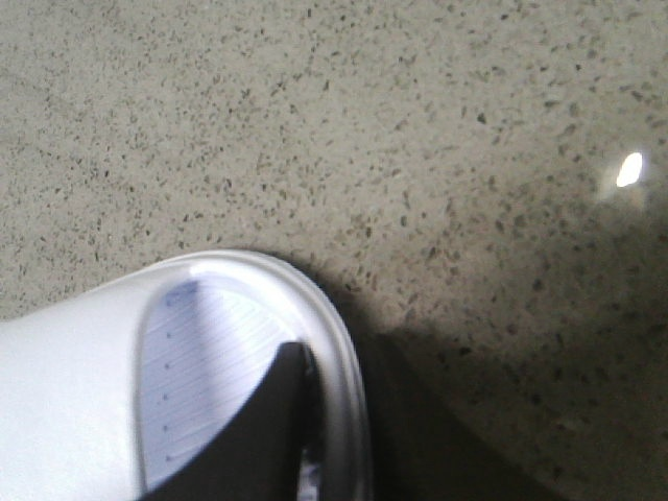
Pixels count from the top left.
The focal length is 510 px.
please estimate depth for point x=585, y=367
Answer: 4.2 inches
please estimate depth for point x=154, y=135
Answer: 7.8 inches
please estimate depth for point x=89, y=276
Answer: 7.7 inches
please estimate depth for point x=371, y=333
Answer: 5.2 inches
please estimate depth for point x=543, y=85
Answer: 5.1 inches
